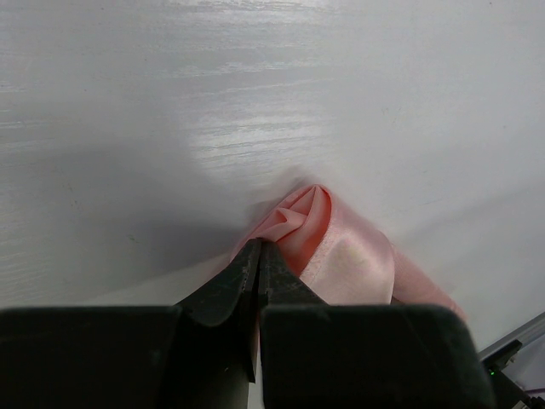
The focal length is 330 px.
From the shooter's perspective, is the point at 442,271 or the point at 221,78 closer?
the point at 221,78

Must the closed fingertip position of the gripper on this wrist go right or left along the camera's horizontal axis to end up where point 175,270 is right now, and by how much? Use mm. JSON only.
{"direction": "left", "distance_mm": 36}

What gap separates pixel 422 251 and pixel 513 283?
0.236m

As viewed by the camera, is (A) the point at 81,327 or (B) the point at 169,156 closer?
(A) the point at 81,327

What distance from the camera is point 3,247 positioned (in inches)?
4.04

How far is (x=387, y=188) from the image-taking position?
7.07 inches

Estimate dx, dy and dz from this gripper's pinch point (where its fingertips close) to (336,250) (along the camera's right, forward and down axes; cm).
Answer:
(3.4, 0.0, 0.2)

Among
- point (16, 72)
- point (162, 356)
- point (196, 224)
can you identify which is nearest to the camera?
point (162, 356)

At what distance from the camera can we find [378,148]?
16.0cm

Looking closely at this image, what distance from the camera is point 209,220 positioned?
5.30 inches

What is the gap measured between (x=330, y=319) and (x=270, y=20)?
102mm

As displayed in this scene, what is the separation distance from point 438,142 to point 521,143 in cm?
9.1

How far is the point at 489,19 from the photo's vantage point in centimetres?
15.1

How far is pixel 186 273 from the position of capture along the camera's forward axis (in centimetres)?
14.4

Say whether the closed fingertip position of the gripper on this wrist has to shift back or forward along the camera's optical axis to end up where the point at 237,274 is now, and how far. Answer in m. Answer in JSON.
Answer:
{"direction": "back", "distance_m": 0.049}

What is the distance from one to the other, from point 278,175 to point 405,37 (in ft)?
0.251

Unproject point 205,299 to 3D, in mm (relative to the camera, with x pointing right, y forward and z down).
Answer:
(-17, 81, 22)

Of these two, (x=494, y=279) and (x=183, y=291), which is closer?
(x=183, y=291)

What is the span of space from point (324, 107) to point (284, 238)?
2.17 inches

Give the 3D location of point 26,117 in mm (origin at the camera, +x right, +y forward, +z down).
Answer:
(-67, 89, -25)

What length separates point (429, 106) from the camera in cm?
16.2

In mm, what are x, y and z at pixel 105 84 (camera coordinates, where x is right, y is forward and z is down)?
(-48, 93, -35)

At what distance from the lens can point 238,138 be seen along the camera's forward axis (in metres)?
0.122

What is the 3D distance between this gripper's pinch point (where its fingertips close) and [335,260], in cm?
3.5

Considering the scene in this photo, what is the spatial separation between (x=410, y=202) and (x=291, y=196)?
89 mm

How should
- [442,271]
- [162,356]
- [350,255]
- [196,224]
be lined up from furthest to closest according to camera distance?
[442,271] > [350,255] > [196,224] > [162,356]

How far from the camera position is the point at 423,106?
6.33 inches
